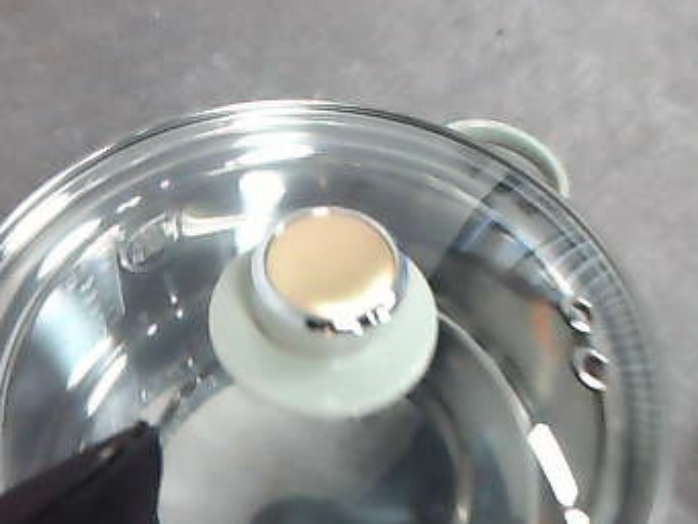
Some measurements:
[request] lateral offset of the knob located at (x=320, y=303) from the end effector's fingertips. Report lengths in m. Leave out the unit. Positive means right.
[reply] -0.044
[request] How far forward must the end effector still travel before its fingertips come level with the knob located at (x=320, y=303), in m? Leave out the unit.
[reply] 0.131
